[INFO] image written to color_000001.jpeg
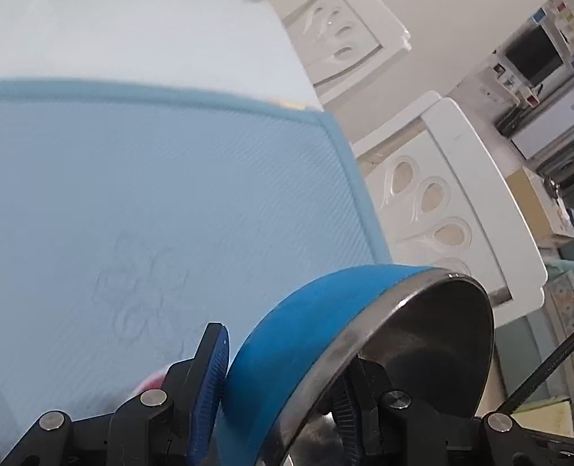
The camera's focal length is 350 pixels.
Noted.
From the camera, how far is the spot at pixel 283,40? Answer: Around 24.6 inches
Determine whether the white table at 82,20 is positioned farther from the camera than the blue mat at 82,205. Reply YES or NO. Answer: YES
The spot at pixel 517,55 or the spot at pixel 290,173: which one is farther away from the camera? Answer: The spot at pixel 517,55
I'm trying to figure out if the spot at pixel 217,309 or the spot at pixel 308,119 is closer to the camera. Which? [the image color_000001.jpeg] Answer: The spot at pixel 217,309
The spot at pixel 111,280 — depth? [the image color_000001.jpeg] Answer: Around 10.2 inches
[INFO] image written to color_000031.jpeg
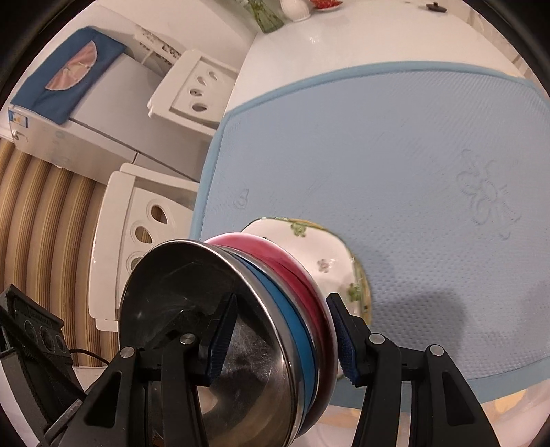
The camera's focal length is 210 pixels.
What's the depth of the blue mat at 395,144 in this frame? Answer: Around 8.2 inches
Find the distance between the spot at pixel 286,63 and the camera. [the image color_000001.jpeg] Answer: Around 22.7 inches
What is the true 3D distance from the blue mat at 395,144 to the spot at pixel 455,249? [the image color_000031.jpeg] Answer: Around 5.5 inches
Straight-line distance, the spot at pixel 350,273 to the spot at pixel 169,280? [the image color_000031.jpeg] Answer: Around 5.5 inches
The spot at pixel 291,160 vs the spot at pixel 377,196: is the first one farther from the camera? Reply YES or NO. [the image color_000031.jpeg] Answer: YES
